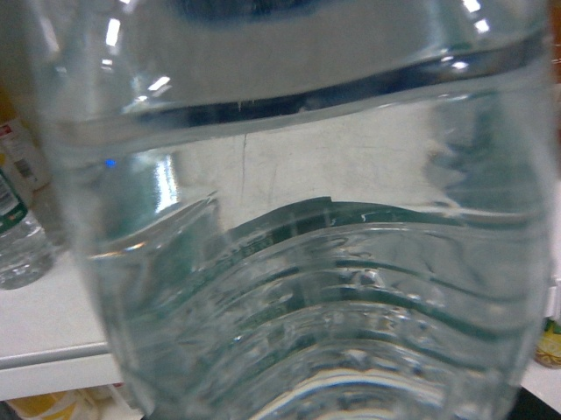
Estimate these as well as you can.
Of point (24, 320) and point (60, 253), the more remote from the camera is point (60, 253).
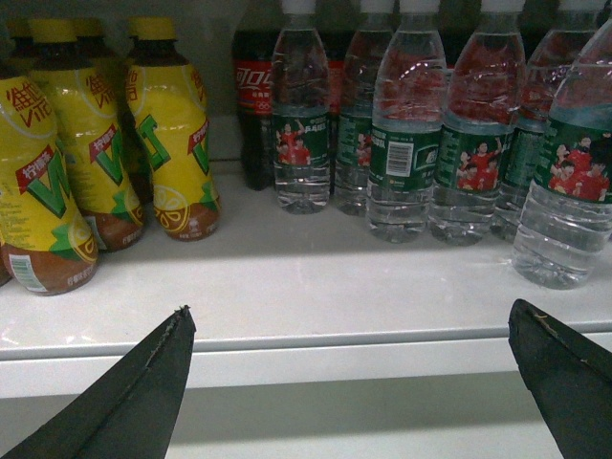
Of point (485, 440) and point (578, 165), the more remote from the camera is point (485, 440).
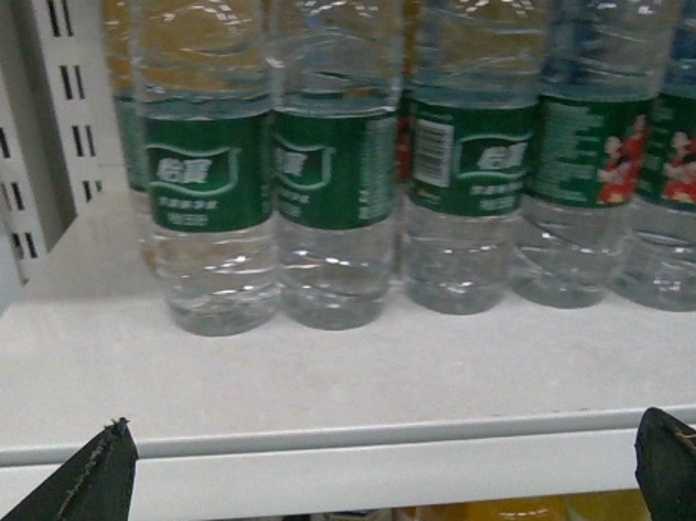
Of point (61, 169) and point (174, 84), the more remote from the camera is point (61, 169).
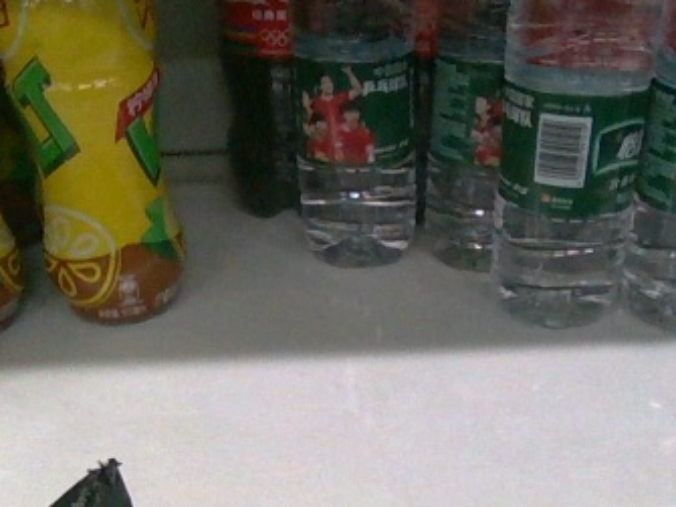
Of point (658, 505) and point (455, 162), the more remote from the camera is point (455, 162).
